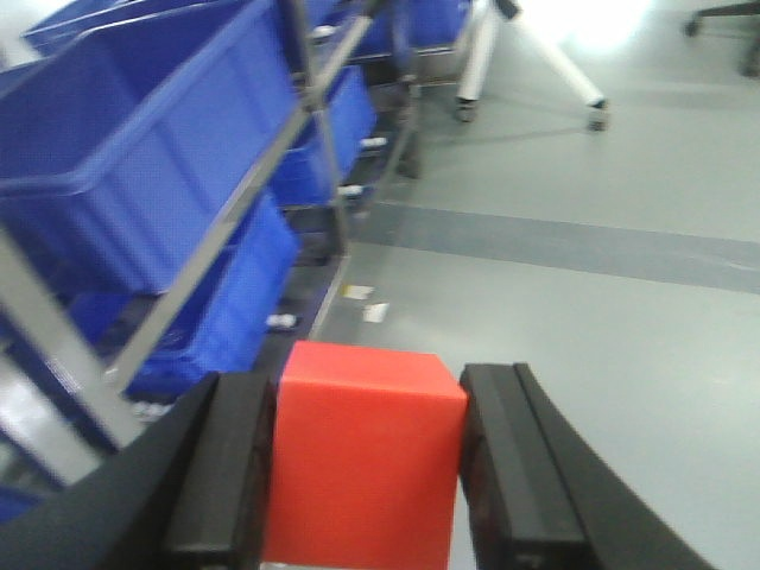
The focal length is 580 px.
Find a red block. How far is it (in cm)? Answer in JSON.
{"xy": [371, 418], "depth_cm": 10.5}
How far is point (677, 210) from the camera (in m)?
1.613
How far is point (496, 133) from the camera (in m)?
2.008
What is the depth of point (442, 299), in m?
1.491
